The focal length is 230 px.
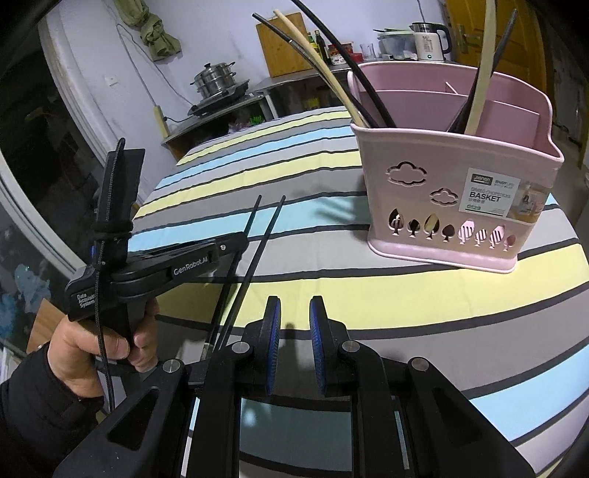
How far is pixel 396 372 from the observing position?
0.220ft

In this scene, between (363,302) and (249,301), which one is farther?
(249,301)

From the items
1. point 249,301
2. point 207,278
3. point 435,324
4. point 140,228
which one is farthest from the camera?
point 140,228

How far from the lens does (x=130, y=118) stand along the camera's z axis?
3.014 ft

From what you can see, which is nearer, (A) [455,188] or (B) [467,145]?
(B) [467,145]

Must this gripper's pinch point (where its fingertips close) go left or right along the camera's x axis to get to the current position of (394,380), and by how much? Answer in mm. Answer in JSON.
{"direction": "right", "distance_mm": 35}

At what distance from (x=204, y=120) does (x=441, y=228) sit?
1.33m

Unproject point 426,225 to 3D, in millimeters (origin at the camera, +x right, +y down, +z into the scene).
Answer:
(96, -15, 142)

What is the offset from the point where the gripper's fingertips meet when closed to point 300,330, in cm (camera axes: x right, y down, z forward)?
(0.5, 2.7, 3.4)

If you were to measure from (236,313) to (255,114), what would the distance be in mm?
1229

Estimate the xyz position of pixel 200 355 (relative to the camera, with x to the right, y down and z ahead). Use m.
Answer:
(-0.082, 0.098, 0.174)

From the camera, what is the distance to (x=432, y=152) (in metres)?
0.10

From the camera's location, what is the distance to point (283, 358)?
0.15 meters

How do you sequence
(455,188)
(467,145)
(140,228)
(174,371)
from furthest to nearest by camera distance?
1. (140,228)
2. (455,188)
3. (467,145)
4. (174,371)

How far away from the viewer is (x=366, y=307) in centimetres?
15.8

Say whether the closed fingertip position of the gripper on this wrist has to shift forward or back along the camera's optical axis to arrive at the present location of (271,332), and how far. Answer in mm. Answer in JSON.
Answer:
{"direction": "back", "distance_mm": 39}

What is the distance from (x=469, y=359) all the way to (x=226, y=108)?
4.355 ft

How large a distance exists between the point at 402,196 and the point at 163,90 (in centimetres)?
174.3

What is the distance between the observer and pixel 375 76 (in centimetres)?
14.2

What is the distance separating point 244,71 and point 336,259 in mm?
1647

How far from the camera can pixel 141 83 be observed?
36.08 inches

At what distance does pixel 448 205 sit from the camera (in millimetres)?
119

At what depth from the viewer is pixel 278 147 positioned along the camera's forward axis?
382 millimetres

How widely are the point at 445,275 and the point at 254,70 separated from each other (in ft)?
5.53

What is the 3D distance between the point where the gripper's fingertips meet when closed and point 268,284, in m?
0.07

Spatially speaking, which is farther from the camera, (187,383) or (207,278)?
(207,278)

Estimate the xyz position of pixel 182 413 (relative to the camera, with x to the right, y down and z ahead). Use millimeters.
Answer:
(-36, 56, 54)
